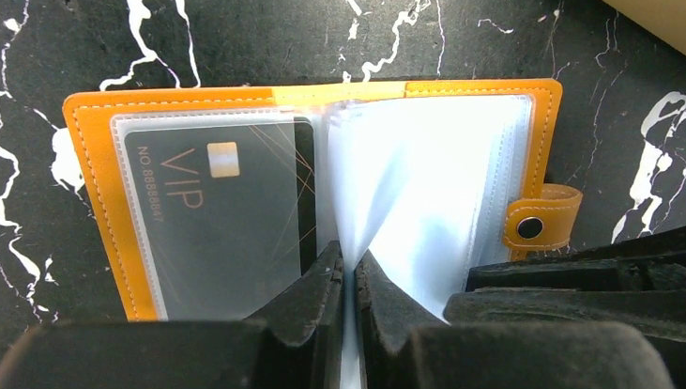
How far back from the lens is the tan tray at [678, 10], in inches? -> 4.2 inches or so.
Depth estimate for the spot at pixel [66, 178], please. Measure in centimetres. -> 12.9 centimetres from the camera.
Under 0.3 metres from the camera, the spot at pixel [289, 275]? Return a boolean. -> true
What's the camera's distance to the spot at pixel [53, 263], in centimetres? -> 14.0 centimetres, roughly.
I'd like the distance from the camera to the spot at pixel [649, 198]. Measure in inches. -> The depth is 6.9 inches.
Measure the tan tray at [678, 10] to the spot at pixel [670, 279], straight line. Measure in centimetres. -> Best guess: 7.2 centimetres.
